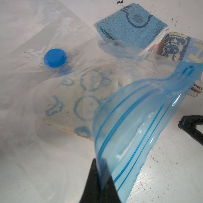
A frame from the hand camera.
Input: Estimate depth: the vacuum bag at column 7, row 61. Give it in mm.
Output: Looks like 253 mm.
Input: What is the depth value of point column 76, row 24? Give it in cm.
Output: Its depth is about 30.2 cm.
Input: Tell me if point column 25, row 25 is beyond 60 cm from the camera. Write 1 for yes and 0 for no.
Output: 0
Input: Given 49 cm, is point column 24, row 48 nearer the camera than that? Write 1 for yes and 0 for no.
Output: 1
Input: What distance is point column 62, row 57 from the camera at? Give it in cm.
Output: Roughly 25.5 cm.
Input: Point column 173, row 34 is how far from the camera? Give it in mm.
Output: The depth is 298 mm.
